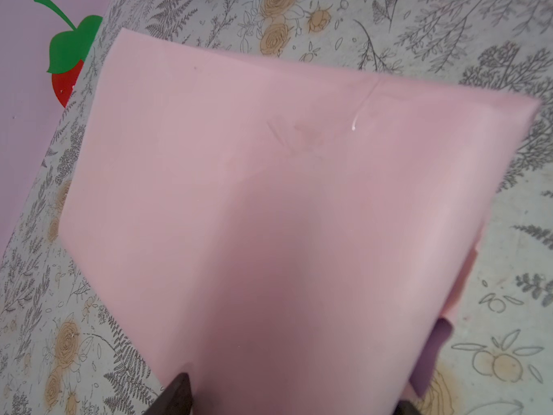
What depth does the camera see the spot at [78, 77] at in mm?
I'd estimate 429 mm.
Measure how far the spot at [224, 94] and the spot at [68, 290] are from each other. [mm]
Around 300 mm.
How far away from the viewer does the spot at [274, 345] sit in mm?
I'd estimate 78 mm.
Along the viewing direction, how far away is the paper at [285, 195] in mm?
It's 88 mm away.
Quick one: the spot at [68, 290] or the spot at [395, 100], which is farther out from the camera?
The spot at [68, 290] is further away.
How much distance separates the camera from the spot at [224, 94] in mm?
Approximately 117 mm.
